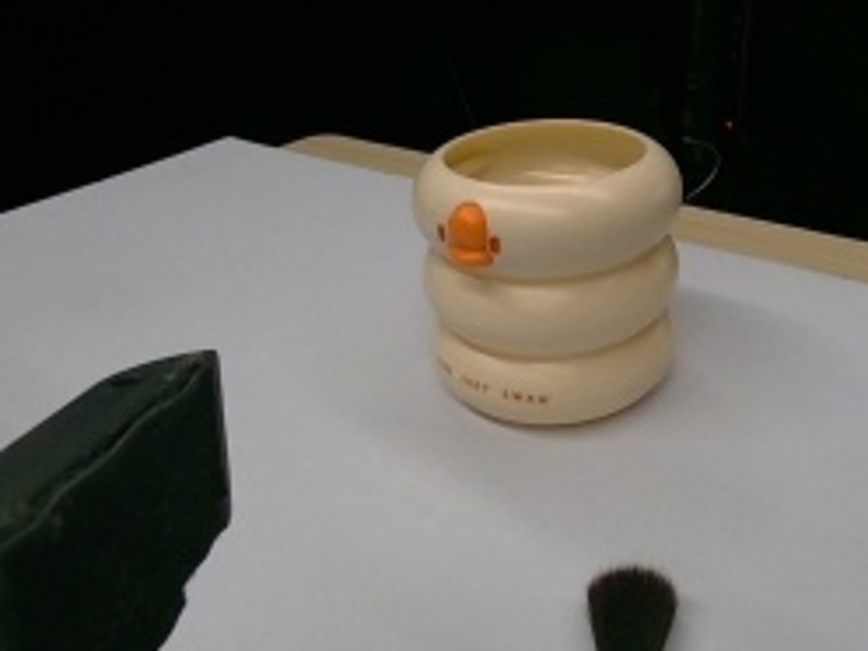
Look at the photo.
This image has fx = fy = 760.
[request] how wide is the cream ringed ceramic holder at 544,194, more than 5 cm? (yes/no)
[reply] Yes
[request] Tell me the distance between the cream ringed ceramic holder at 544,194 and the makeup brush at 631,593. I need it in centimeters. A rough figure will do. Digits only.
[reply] 13
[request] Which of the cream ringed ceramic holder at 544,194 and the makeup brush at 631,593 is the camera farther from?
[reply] cream ringed ceramic holder
